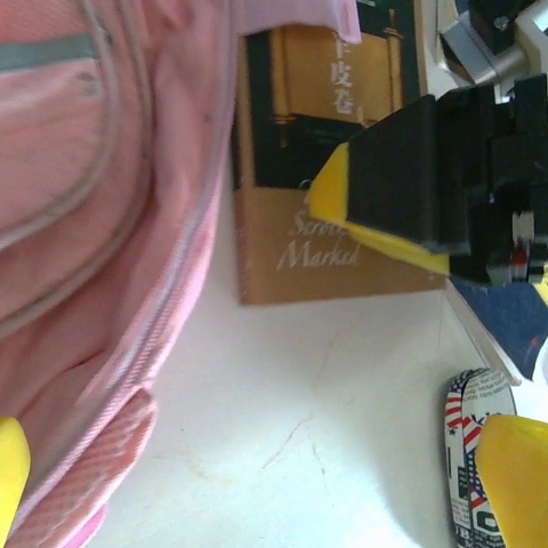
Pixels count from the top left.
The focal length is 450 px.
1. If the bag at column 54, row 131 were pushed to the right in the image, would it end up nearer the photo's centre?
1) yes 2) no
1)
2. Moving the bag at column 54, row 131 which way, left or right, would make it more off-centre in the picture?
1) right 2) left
2)
